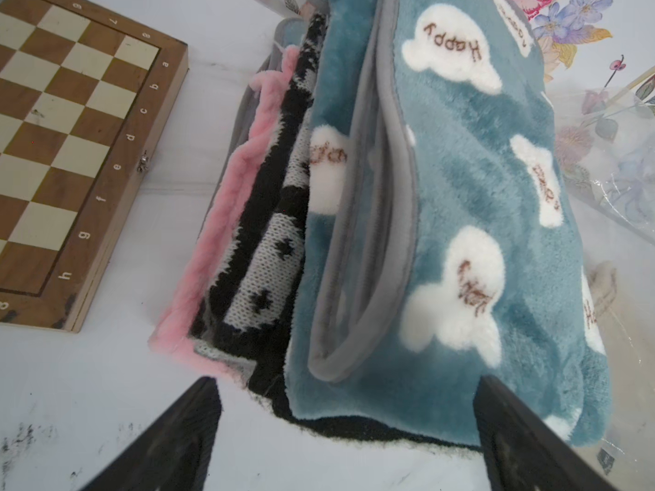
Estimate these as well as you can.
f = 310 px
> Relative to the gripper, how far over to the left or right is the black-and-white knit blanket @ 265,256? Use mm. Answer in a sentence.
The side offset from the fingertips to the black-and-white knit blanket @ 265,256 works out to 45 millimeters to the left.
> What horizontal-and-vertical displacement aligns the gripper with the chessboard @ 14,150? Use mm. Answer in a sentence.
The horizontal and vertical correction to target the chessboard @ 14,150 is 221 millimeters to the left and 34 millimeters up.
> Along the approach axis only, how far from the fingertips to the pink blanket @ 218,218? Use mm. Answer in a sentence.
Along the tool axis, the pink blanket @ 218,218 sits beyond the tool tip by 137 millimeters.
